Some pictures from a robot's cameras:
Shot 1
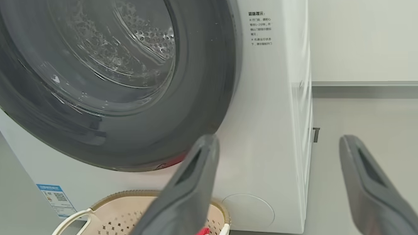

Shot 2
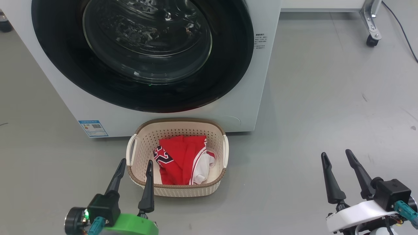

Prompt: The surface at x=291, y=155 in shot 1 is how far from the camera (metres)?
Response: 0.477 m.

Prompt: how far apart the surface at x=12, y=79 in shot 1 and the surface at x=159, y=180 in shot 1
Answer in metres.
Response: 0.290 m.

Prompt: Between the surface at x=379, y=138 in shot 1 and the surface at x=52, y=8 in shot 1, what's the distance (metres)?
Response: 0.813 m.

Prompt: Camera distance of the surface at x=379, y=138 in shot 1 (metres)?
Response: 0.821 m.

